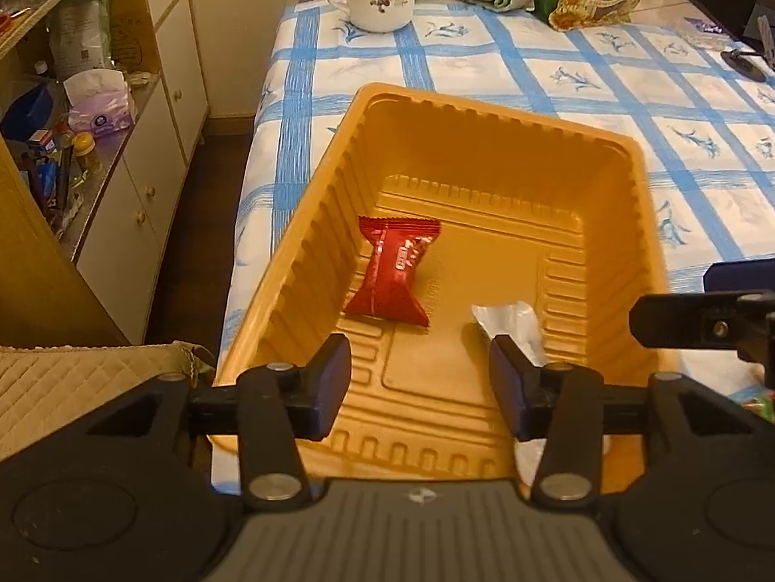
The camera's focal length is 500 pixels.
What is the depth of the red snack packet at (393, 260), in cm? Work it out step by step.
Actual span: about 6.3 cm
Edge pixels: (386, 320), (399, 217)
Span in the image = sqrt((399 - 386)^2 + (320 - 217)^2) = 104 px
Distance = focal length * actual span / span in the image = 500 * 6.3 / 104 = 30.3 cm
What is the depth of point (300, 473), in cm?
6.3
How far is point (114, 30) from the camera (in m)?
0.895
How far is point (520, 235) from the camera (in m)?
0.355
